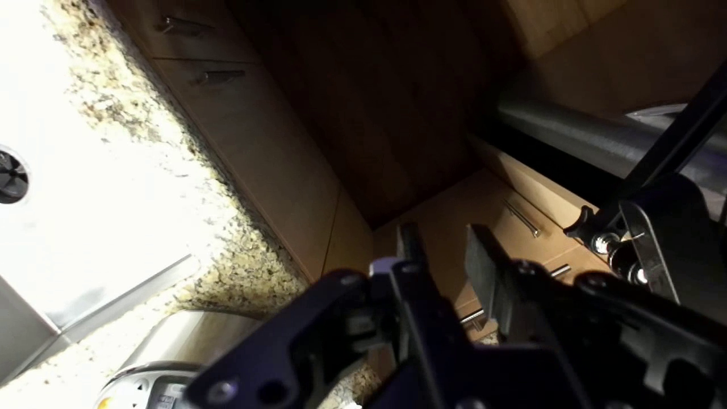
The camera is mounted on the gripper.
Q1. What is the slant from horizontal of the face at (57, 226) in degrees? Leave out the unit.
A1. 3

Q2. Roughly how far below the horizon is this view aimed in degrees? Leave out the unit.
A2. 73

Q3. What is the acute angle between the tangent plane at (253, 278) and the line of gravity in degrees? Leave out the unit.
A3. 90

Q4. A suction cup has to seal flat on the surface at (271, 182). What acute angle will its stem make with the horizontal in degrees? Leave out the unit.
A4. 2

